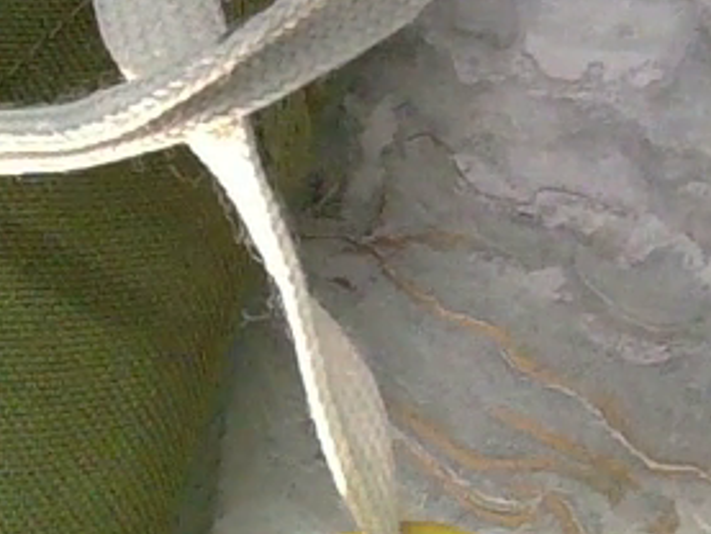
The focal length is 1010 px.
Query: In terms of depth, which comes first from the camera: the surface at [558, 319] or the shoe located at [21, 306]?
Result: The shoe located at [21, 306].
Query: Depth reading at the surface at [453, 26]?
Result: 15.5 cm.
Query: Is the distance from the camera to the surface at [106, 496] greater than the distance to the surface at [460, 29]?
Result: No.
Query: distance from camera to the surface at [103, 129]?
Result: 8.3 cm.
